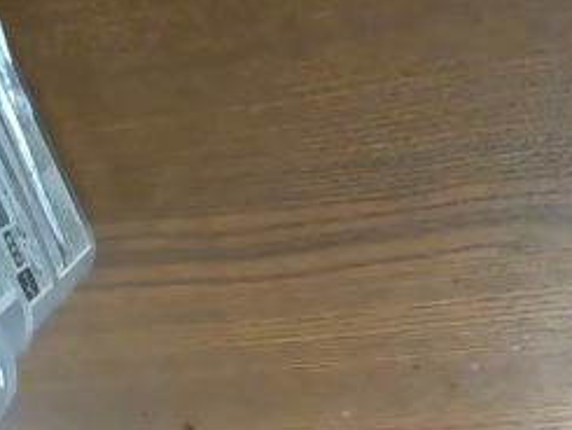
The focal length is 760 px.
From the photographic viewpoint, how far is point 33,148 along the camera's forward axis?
10.72 inches

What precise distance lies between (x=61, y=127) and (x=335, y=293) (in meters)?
0.124

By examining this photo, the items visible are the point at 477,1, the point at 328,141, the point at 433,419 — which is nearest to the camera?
the point at 477,1

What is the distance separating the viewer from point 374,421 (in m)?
0.313

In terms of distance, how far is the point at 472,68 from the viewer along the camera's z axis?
0.262 meters

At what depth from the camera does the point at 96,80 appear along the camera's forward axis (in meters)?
0.285

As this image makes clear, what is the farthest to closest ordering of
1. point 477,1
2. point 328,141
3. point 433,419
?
1. point 433,419
2. point 328,141
3. point 477,1

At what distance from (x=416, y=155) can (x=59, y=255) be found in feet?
0.441

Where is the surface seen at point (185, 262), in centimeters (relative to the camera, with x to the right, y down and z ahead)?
(-4.0, 1.9, 30.3)

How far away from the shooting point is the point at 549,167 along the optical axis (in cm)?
26.9

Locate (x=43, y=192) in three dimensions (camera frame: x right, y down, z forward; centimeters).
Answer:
(-8.7, -0.8, 27.3)

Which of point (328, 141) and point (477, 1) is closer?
point (477, 1)

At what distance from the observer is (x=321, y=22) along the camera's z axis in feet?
0.869

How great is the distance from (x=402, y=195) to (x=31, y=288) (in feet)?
0.438

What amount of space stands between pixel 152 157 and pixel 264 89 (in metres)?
0.052

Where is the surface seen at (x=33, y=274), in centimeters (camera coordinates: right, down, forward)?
(-8.3, 1.9, 25.2)

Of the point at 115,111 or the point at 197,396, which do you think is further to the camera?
the point at 197,396

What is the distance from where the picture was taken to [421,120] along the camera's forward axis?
27.1cm

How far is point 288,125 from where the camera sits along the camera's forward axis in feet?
0.914

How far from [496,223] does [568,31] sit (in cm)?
7.2

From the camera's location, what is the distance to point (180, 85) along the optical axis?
0.918 ft

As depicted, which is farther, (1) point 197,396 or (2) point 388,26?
(1) point 197,396

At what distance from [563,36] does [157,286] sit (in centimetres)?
18.0
